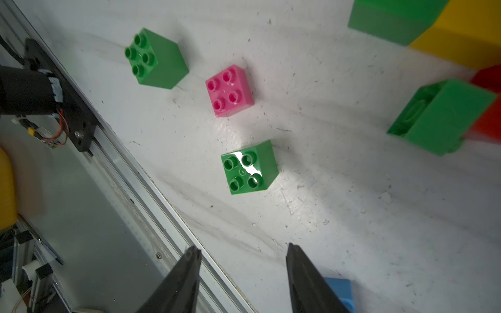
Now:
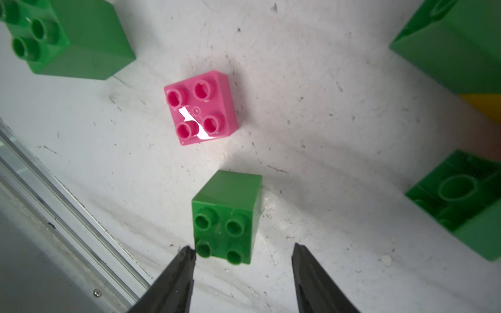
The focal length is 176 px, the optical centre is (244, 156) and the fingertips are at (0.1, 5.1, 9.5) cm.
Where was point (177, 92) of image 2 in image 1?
[213, 81]
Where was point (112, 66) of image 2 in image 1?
[176, 79]
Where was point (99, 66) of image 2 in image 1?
[169, 78]
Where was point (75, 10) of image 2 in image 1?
[160, 48]
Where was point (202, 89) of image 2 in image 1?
[227, 76]
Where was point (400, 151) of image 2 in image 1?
[374, 98]
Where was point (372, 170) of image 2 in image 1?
[355, 118]
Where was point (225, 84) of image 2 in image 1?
[241, 73]
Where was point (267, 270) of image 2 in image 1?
[286, 220]
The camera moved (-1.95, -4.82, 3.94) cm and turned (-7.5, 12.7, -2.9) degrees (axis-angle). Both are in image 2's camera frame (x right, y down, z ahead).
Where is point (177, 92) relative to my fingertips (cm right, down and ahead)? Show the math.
Match in image 1: (213, 81)
Lens distortion: small, but non-square pixels can throw off triangulation
Depth by eye ≈ 8.8 cm
Right of the camera ≈ -3.3 cm
Down from the camera ≈ -3.0 cm
Offset = (right, down, depth) − fingertips = (-3.3, -3.0, 8.8) − (0.1, 5.1, 9.5) = (-3.4, -8.1, -0.7) cm
If I closed now, would that point be between the fingertips? no
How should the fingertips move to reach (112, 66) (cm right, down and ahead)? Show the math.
Match in image 1: (176, 79)
Lens distortion: small, but non-square pixels can throw off triangulation
Depth by eye ≈ 11.1 cm
Right of the camera ≈ -8.4 cm
Down from the camera ≈ -5.3 cm
Offset = (right, down, depth) − fingertips = (-8.4, -5.3, 11.1) − (0.1, 5.1, 9.5) = (-8.5, -10.4, 1.6) cm
If I closed now, would that point be between the fingertips? no
